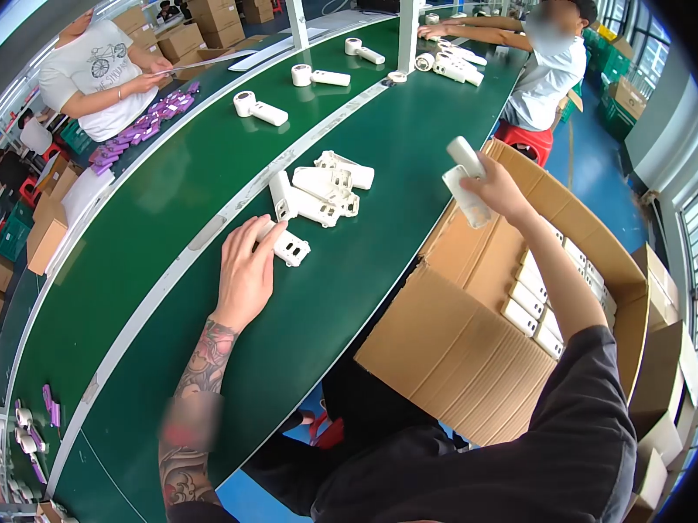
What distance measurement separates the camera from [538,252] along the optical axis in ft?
1.069

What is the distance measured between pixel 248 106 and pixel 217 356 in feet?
1.914

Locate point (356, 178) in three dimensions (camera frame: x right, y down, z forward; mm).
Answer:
(15, -146, 458)

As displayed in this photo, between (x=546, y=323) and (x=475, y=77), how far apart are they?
742mm

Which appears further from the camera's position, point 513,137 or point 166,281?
point 513,137

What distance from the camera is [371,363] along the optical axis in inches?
16.73

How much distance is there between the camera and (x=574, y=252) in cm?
54.7

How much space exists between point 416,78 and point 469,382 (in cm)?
83.9

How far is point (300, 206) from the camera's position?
1.412 feet

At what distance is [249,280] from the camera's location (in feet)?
1.134

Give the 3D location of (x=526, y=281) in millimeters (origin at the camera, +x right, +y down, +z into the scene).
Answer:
(416, 44, 525)

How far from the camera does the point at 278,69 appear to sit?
0.834 metres

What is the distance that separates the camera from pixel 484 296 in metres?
0.534

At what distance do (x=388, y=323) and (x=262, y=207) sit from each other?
11.67 inches

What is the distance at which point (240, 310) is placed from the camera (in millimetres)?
339

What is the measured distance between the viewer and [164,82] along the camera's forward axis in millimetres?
2223

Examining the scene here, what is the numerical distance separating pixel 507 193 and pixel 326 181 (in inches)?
11.85

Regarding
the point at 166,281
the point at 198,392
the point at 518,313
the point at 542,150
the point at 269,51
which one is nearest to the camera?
the point at 198,392

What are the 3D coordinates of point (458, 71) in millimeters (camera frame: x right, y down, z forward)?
(361, -596, 636)

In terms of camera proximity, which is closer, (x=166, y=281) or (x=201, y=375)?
(x=201, y=375)

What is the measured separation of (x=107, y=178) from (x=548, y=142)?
1863 millimetres

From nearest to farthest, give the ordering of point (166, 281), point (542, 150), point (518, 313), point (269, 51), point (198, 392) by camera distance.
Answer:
1. point (198, 392)
2. point (166, 281)
3. point (518, 313)
4. point (269, 51)
5. point (542, 150)
